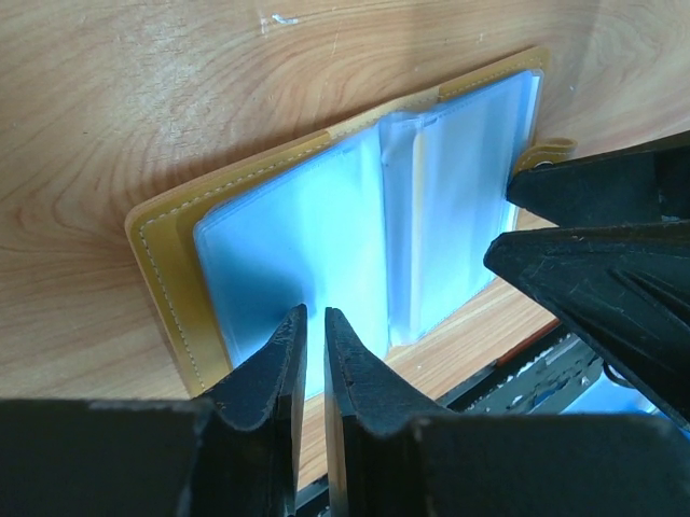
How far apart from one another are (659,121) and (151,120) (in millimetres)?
285

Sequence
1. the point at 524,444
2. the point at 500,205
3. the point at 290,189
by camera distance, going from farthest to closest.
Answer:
the point at 500,205 > the point at 290,189 > the point at 524,444

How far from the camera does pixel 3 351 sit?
103 millimetres

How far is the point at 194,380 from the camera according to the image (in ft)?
0.451

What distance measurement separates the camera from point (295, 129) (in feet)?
0.411

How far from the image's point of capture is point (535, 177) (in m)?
0.182

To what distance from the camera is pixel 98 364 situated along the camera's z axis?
120 millimetres

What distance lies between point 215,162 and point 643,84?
0.756ft

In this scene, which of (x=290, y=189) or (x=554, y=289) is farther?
(x=554, y=289)

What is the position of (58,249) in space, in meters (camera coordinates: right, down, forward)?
(-0.064, -0.002, 0.100)

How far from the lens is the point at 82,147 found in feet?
0.309

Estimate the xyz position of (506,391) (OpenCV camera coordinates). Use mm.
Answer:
(112, 93, 330)

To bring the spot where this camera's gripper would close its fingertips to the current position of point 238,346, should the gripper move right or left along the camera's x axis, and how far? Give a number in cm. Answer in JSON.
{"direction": "left", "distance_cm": 2.1}

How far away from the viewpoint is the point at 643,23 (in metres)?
0.213

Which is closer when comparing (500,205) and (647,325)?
(647,325)

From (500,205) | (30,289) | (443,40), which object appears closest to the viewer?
(30,289)

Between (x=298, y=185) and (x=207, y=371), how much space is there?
0.203 ft

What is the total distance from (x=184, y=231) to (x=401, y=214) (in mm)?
72

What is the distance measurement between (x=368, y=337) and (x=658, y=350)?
3.62 inches

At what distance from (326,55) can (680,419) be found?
146 mm

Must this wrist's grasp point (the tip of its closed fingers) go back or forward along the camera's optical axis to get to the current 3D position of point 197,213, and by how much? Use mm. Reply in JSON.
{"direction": "back", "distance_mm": 38}

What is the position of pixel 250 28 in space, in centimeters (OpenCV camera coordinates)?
(-2.2, -5.3, 10.5)

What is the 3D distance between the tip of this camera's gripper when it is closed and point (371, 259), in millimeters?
28

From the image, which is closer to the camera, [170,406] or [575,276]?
[170,406]

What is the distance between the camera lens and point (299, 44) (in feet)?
0.376

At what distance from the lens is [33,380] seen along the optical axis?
0.361ft

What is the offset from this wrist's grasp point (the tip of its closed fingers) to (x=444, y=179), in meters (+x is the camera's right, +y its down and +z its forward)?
(0.043, -0.045, 0.010)
